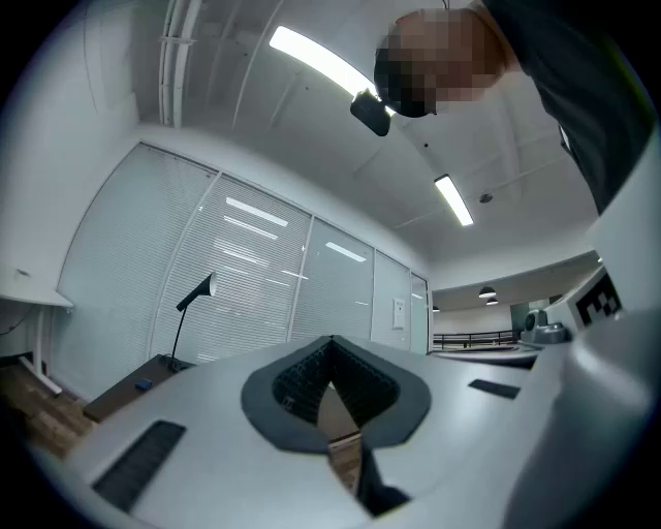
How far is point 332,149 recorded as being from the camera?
1.955 m

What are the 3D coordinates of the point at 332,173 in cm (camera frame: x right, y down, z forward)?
(2.7, -126.3, 202.2)

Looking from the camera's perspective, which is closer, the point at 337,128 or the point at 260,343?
the point at 260,343

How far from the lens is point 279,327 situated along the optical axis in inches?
48.14

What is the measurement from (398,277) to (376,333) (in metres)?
1.012

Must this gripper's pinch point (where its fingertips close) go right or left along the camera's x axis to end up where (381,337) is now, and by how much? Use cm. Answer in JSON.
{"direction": "right", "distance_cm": 68.6}

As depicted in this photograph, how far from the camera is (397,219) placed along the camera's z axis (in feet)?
9.274

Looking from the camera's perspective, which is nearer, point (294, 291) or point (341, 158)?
point (294, 291)

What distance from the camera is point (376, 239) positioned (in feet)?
7.459

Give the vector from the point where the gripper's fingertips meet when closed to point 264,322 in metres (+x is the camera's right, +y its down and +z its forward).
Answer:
(-0.537, 0.439, 1.054)

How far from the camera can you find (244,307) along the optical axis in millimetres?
1098

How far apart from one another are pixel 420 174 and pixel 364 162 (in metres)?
0.930

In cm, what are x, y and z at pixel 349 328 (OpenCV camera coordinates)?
(21.6, 73.0, 164.2)

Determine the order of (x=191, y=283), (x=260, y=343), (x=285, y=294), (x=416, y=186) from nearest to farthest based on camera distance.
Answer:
(x=191, y=283) < (x=260, y=343) < (x=285, y=294) < (x=416, y=186)

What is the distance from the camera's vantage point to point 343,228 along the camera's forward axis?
186.3cm

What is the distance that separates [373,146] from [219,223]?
214.0cm

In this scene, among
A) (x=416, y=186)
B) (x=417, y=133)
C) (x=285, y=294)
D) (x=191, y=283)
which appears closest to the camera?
(x=191, y=283)

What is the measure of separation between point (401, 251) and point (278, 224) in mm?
2189

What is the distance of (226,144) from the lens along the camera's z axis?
3.921 feet

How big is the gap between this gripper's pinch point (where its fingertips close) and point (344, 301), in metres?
1.625

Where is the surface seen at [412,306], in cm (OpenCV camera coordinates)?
(149.7, 80.1, 257.9)

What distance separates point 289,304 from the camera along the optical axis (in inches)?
52.06

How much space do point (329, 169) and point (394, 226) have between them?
150.2 cm

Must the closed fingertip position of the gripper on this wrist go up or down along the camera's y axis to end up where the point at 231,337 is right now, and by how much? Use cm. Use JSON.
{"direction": "down", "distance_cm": 51.0}

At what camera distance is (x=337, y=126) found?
1.665 meters

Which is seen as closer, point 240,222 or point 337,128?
point 240,222

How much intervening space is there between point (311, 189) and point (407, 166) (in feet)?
5.098
